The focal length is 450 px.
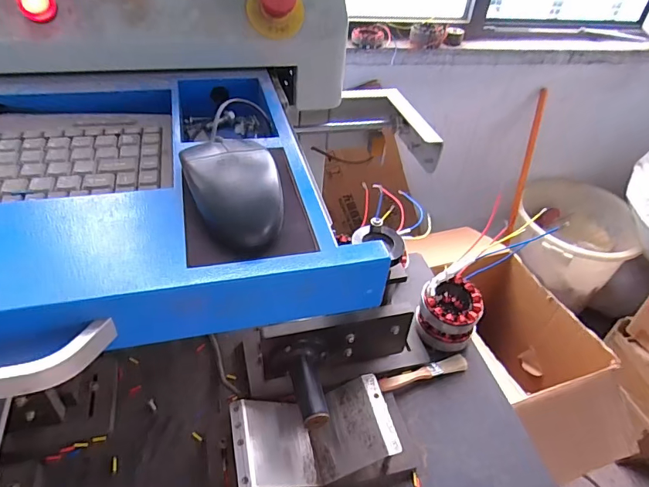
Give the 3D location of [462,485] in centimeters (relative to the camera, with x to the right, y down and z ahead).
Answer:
(16.4, 28.7, 53.1)

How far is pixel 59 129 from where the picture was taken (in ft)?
1.297

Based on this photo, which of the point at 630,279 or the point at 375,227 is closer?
the point at 375,227

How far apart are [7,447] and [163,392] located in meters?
0.171

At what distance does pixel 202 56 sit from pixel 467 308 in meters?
0.483

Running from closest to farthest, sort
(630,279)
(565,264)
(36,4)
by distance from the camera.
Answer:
(36,4)
(565,264)
(630,279)

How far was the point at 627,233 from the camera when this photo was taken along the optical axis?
4.866ft

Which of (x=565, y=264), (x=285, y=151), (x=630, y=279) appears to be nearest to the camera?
(x=285, y=151)

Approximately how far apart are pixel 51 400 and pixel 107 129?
0.313 m

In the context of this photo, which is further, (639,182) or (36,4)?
(639,182)

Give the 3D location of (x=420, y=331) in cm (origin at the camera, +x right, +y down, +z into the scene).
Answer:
(14.4, 13.1, 66.8)

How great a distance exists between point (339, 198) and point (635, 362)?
0.983 metres

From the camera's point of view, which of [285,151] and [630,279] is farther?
[630,279]

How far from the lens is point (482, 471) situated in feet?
1.785

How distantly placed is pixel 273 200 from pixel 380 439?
13.61 inches

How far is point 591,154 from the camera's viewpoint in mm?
1685

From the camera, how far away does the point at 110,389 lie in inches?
22.84

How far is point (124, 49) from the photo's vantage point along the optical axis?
0.438m

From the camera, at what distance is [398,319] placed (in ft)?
1.859

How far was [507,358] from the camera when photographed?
131.8 centimetres

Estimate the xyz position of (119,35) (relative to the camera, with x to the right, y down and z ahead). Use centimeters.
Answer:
(-20.0, -20.2, 43.6)

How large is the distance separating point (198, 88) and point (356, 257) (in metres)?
0.288

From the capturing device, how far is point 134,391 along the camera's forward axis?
58.6 cm
